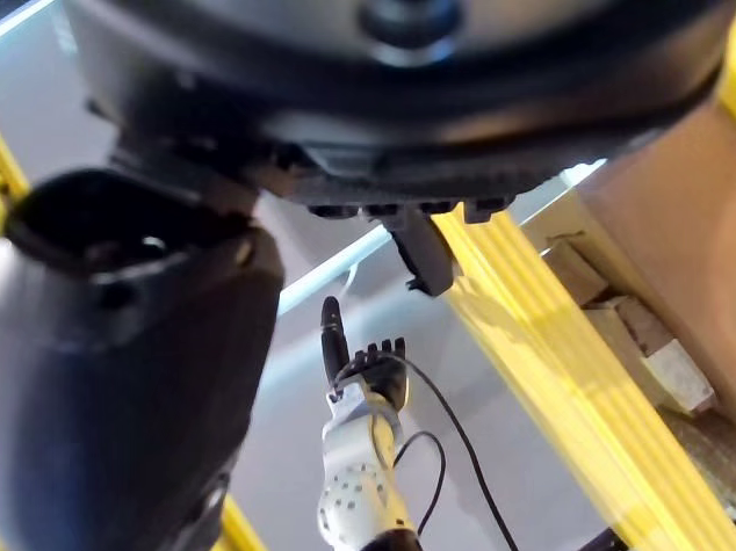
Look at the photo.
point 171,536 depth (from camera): 5.6 cm.
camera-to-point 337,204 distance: 7.5 cm.
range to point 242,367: 6.0 cm.
